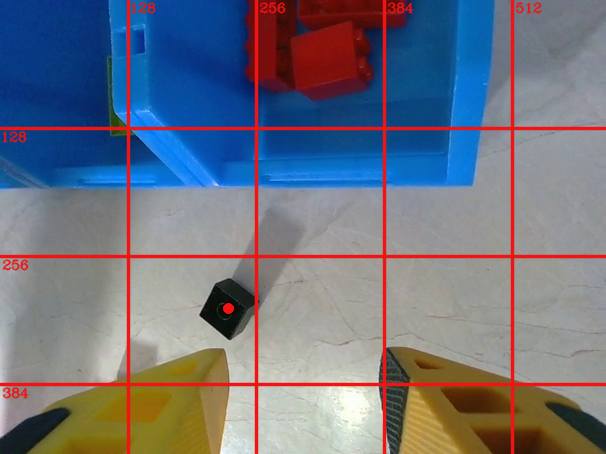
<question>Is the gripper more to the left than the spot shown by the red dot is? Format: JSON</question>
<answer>{"value": false}</answer>
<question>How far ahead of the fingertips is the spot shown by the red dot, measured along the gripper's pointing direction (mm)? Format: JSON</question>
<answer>{"value_mm": 150}</answer>
